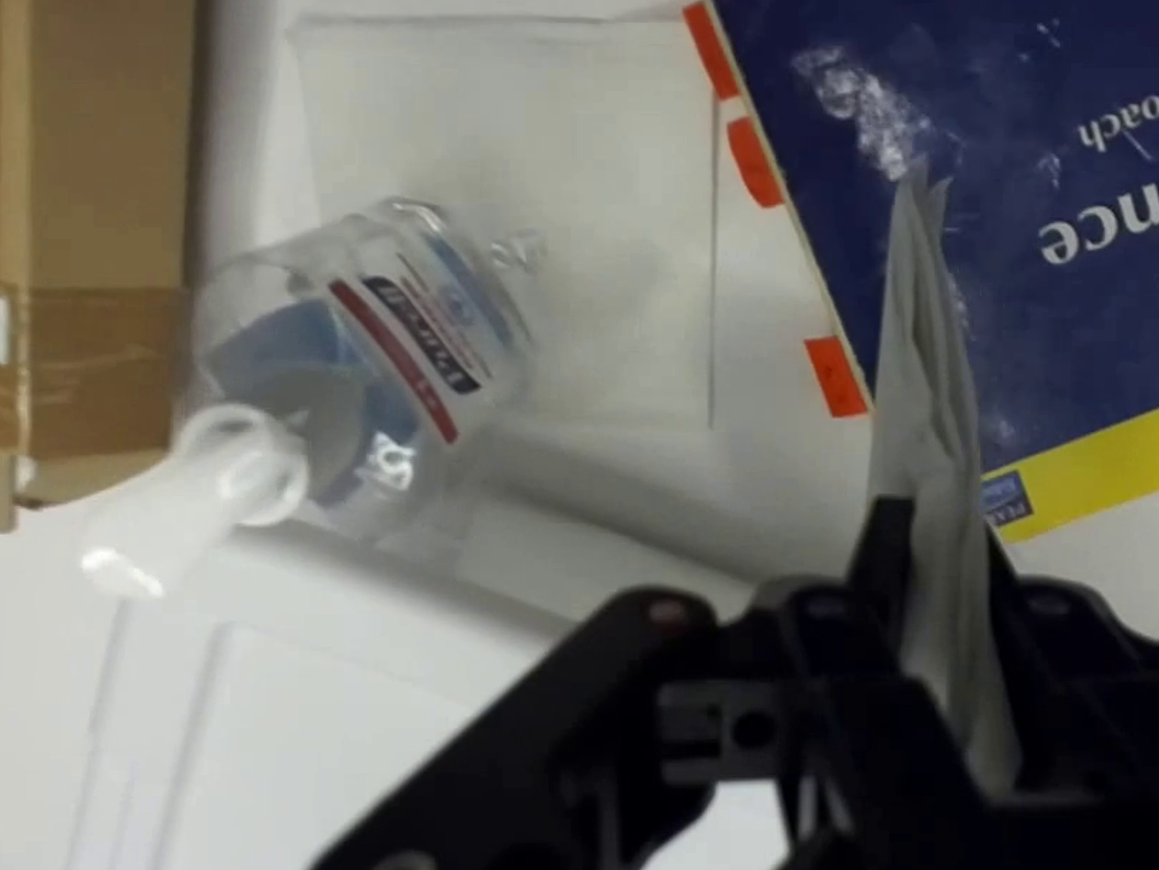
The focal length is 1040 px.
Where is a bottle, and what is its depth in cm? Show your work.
Pixel: (362, 346)
Endpoints: (194, 357), (457, 476)
Size in the image = √((457 - 194)² + (476 - 357)²) = 289 px
Actual size ≈ 6.5 cm
Depth = focal length × actual size / size in the image = 1040 × 6.5 / 289 = 23.4 cm
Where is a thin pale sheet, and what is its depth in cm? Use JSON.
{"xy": [527, 121], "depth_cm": 31.3}
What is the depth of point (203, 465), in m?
0.181
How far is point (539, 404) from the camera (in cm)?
34.6
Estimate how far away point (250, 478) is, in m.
0.185
